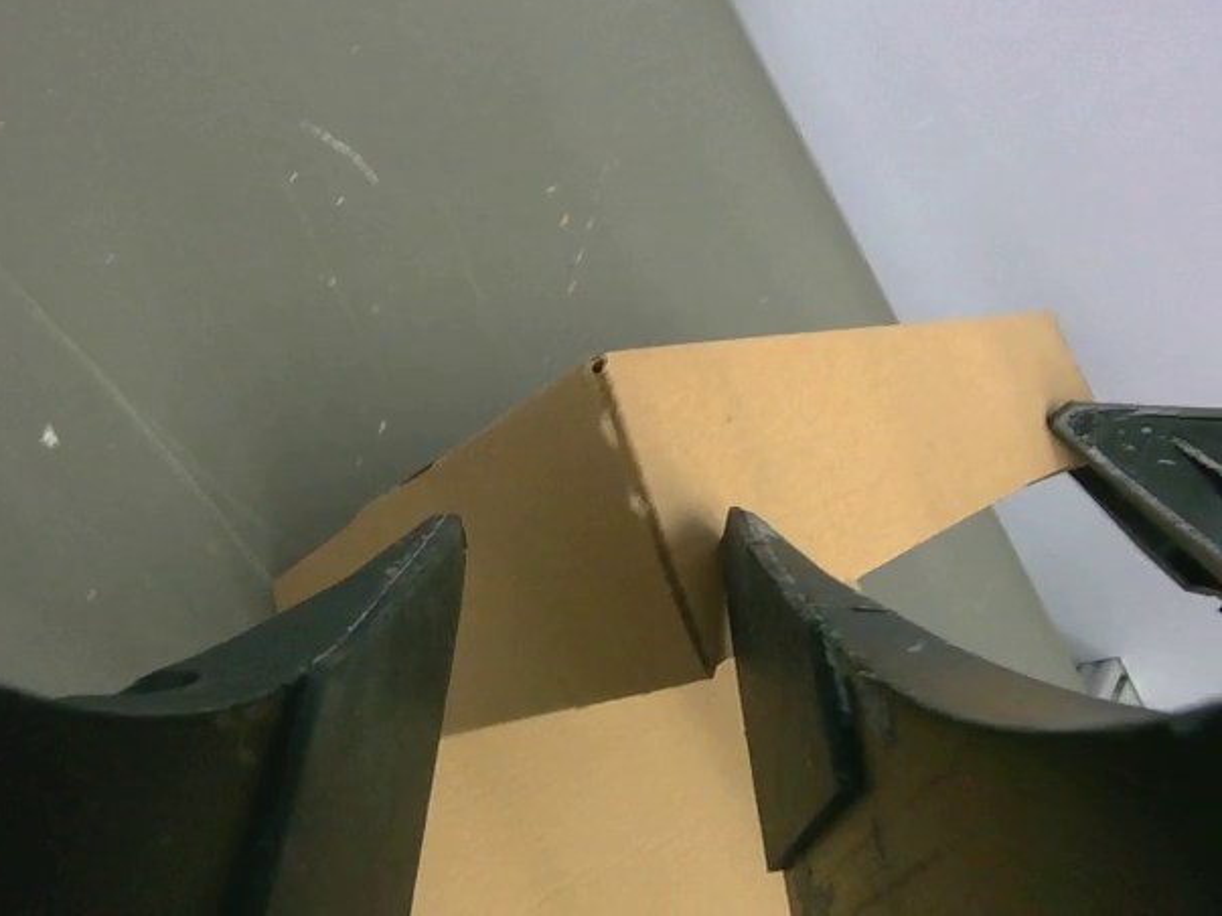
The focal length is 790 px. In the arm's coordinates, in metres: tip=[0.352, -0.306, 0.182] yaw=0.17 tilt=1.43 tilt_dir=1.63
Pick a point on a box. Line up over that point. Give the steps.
Box: pixel (594, 793)
Spot straight below the gripper: (588, 532)
Gap right in the image ≈ 0.125 m
Gap up in the image ≈ -0.027 m
Image right, in the arm's axes = (cos(yaw), sin(yaw)) = (cos(0.17), sin(0.17)) = (0.986, 0.169)
Image up, in the arm's axes = (-sin(yaw), cos(yaw)) = (-0.169, 0.986)
Move = gap right * image right + gap up * image up = 0.125 * (0.986, 0.169) + (-0.027) * (-0.169, 0.986) = (0.128, -0.005) m
Goal = tip + move = (0.352, -0.306) + (0.128, -0.005) = (0.480, -0.311) m
Distance to move = sqrt(0.128^2 + (-0.005)^2) = 0.128 m
Already lined up (within 0.02 m)? 0.128 >= 0.02, so no
